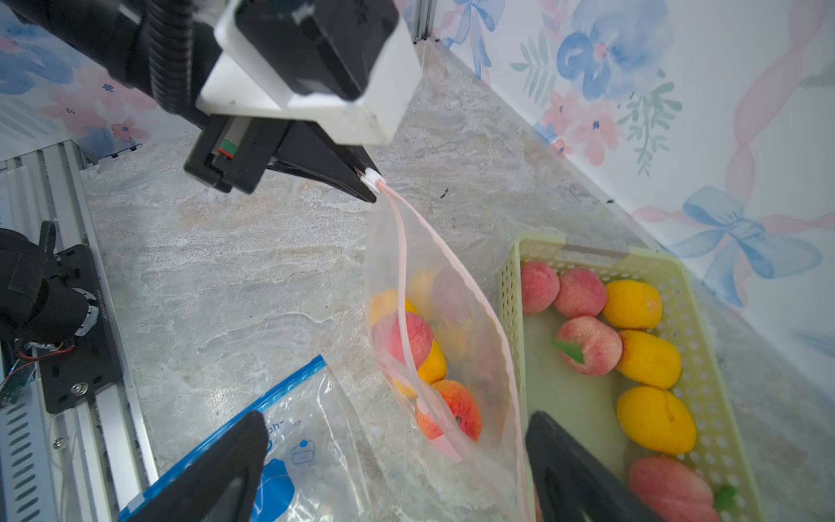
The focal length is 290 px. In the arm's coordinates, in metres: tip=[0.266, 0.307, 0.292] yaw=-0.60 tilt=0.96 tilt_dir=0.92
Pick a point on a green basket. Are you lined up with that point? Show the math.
Green basket: pixel (578, 399)
Spot straight below the gripper: (380, 429)
Offset right in the picture ~ 0.247 m
Offset up in the picture ~ 0.033 m
Picture right, in the arm's axes = (cos(yaw), sin(yaw)) = (cos(-0.60), sin(-0.60)) = (0.825, -0.565)
Picture up, in the arm's axes = (-sin(yaw), cos(yaw)) = (0.565, 0.825)
Move = offset right * picture right + offset up * picture up = 0.247 * (0.825, -0.565) + 0.033 * (0.565, 0.825) = (0.222, -0.112) m
Goal = tip + move = (0.266, 0.307) + (0.222, -0.112) = (0.488, 0.195) m
Distance to move = sqrt(0.222**2 + (-0.112)**2) = 0.249 m
Lined up (within 0.02 m)? 0.249 >= 0.02, so no
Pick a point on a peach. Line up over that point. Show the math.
Peach: pixel (581, 299)
Spot straight below the gripper: (380, 429)
Offset right in the picture ~ 0.247 m
Offset up in the picture ~ 0.137 m
Picture right, in the arm's axes = (cos(yaw), sin(yaw)) = (cos(-0.60), sin(-0.60)) = (0.825, -0.565)
Picture up, in the arm's axes = (-sin(yaw), cos(yaw)) = (0.565, 0.825)
Move = offset right * picture right + offset up * picture up = 0.247 * (0.825, -0.565) + 0.137 * (0.565, 0.825) = (0.281, -0.027) m
Goal = tip + move = (0.266, 0.307) + (0.281, -0.027) = (0.547, 0.280) m
Distance to move = sqrt(0.281**2 + (-0.027)**2) = 0.282 m
Lined up to begin with (within 0.02 m)? 0.282 >= 0.02, so no
